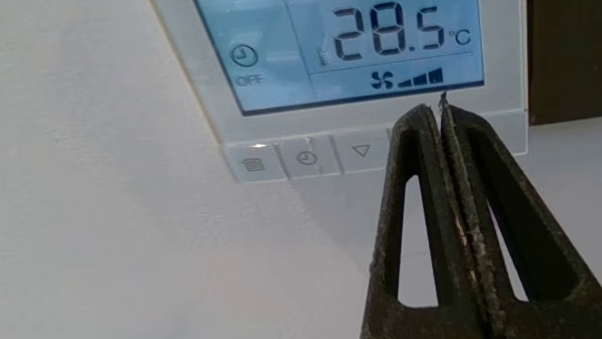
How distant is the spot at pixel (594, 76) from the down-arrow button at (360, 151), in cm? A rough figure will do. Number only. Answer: 7
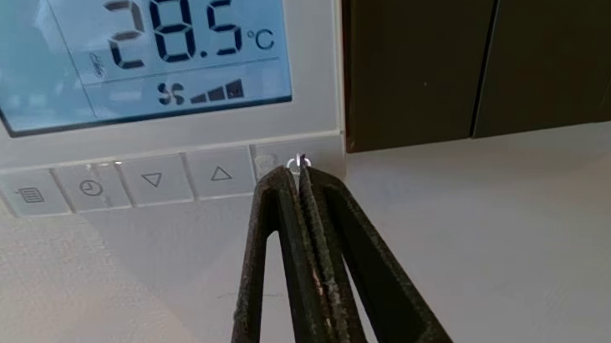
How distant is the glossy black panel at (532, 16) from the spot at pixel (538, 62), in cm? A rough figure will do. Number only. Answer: 1
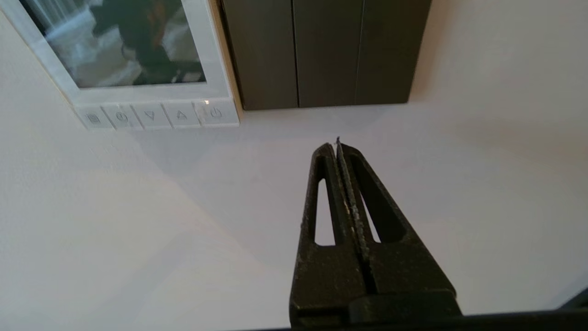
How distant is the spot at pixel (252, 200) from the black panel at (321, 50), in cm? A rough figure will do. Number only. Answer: 12
